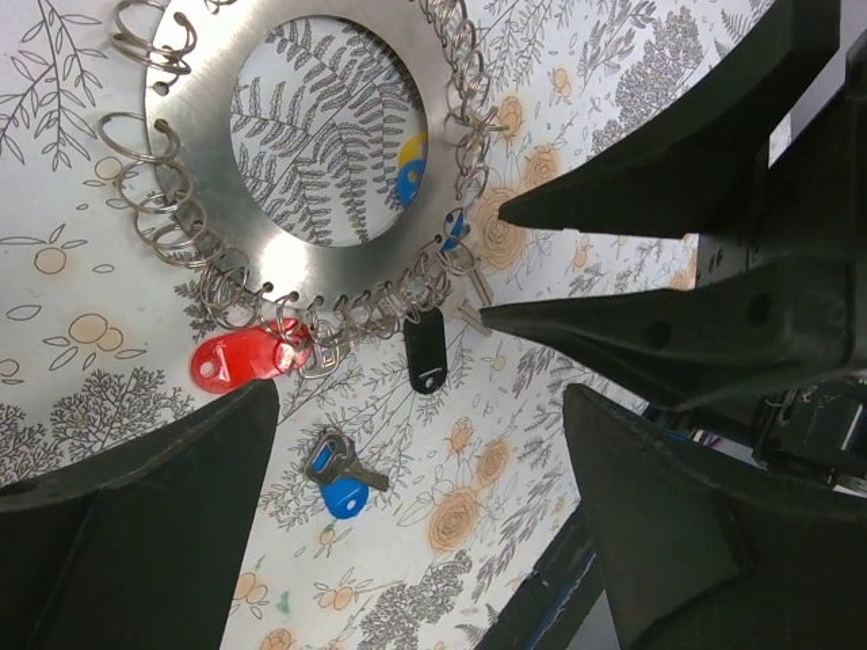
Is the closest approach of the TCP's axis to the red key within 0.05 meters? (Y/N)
N.
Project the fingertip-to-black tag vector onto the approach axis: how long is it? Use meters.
0.084 meters.
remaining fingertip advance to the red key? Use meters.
0.041 meters.
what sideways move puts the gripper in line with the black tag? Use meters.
0.001 meters to the right.
